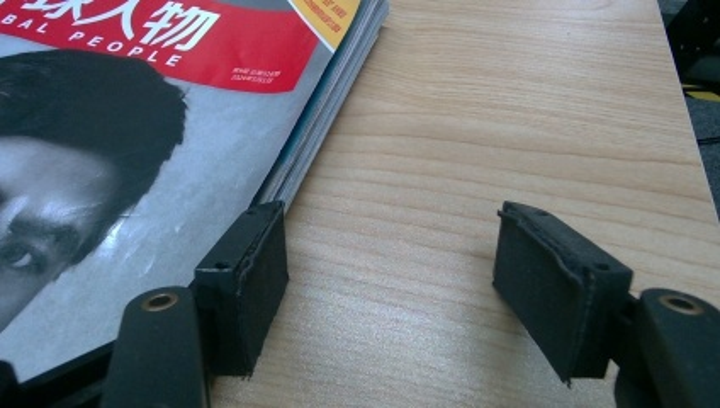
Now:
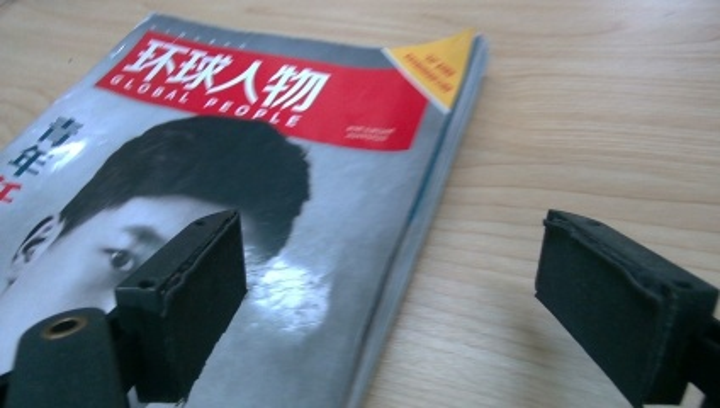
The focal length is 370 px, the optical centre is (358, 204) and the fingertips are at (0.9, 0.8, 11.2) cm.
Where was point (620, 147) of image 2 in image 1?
[508, 101]
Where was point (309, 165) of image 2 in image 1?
[186, 107]
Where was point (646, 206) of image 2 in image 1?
[525, 157]
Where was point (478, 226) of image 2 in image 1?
[362, 174]
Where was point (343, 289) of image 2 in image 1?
[206, 236]
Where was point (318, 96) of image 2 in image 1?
[205, 35]
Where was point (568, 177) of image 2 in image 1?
[457, 128]
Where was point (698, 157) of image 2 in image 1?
[575, 113]
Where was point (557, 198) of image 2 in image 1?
[445, 147]
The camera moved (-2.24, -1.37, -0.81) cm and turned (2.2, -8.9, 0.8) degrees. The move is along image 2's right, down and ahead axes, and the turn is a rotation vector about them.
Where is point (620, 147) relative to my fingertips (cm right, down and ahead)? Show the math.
Same point in image 1: (508, 101)
Lens distortion: small
Corrected for the turn = (508, 101) rotated by (-2.2, 8.9, -0.8) degrees = (576, 106)
Disparity in x = 576 - 620 = -44 px
Pixels from centre = 576 - 358 = 218 px
Depth = (focal length × move right - pixels from centre × move ahead) / disparity = (370 × (-2.24) - 218 × (-0.81)) / (-44) = (-828.8 - (-176.58)) / (-44) = -652.22 / (-44) = 14.8 cm
Right of the camera = (x - centre x) × depth / focal length = (620 - 358) × 14.8 / 370 = 10.5 cm
Down from the camera = (y - centre y) × depth / focal length = (147 - 204) × 14.8 / 370 = -2.3 cm
From the fingertips = (right, down, depth) - fingertips = (10.5, -2.3, 14.8) - (0.9, 0.8, 11.2) = (9.6, -3.1, 3.6) cm
Between the fingers? no
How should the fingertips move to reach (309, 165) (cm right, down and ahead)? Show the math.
Same point in image 1: (186, 107)
Lens distortion: small
Corrected for the turn = (186, 107) rotated by (-2.2, 8.9, -0.8) degrees = (252, 129)
Disparity in x = 252 - 309 = -57 px
Pixels from centre = 252 - 358 = -106 px
Depth = (focal length × move right - pixels from centre × move ahead) / disparity = (370 × (-2.24) - (-106) × (-0.81)) / (-57) = (-828.8 - 85.86) / (-57) = -914.66 / (-57) = 16.0 cm
Right of the camera = (x - centre x) × depth / focal length = (309 - 358) × 16.0 / 370 = -2.1 cm
Down from the camera = (y - centre y) × depth / focal length = (165 - 204) × 16.0 / 370 = -1.7 cm
From the fingertips = (right, down, depth) - fingertips = (-2.1, -1.7, 16.0) - (0.9, 0.8, 11.2) = (-3.0, -2.5, 4.8) cm
Between the fingers? no
